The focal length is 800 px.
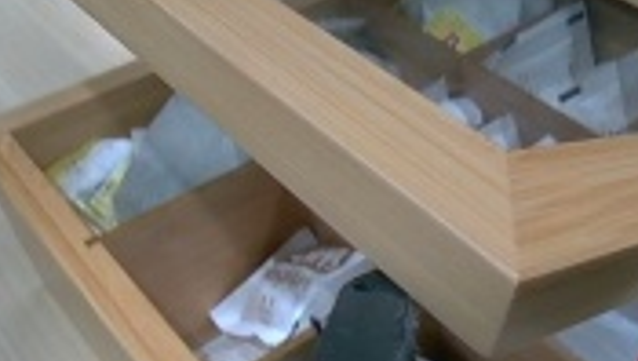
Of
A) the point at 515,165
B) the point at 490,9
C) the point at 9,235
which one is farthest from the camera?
the point at 9,235

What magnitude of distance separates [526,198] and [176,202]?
163 millimetres

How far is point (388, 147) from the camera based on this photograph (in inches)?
3.93

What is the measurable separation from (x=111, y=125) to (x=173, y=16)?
178mm

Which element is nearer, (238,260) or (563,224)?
(563,224)

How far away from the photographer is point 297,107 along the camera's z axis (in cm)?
10.5

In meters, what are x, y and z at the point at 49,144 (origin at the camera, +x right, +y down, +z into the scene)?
(-0.090, -0.011, 0.294)

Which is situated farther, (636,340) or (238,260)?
(238,260)

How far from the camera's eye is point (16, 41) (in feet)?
1.576

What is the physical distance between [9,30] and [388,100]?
0.416 meters

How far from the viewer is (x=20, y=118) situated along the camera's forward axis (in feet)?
0.945

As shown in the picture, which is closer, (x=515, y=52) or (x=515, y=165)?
(x=515, y=165)

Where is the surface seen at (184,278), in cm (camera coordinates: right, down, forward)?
(-4.2, 3.2, 26.3)

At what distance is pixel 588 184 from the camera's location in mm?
111

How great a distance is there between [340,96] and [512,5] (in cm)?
22.9

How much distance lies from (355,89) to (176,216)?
0.138m

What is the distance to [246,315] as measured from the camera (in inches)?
10.56

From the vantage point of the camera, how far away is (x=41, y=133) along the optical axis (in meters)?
0.290

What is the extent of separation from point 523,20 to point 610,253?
0.794ft

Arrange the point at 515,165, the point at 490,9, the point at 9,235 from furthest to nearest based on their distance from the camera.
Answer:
the point at 9,235, the point at 490,9, the point at 515,165

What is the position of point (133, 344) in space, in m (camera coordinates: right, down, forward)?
(-0.045, 0.041, 0.206)

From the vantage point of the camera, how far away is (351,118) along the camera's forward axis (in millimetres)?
107

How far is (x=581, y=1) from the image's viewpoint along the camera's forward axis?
0.315m
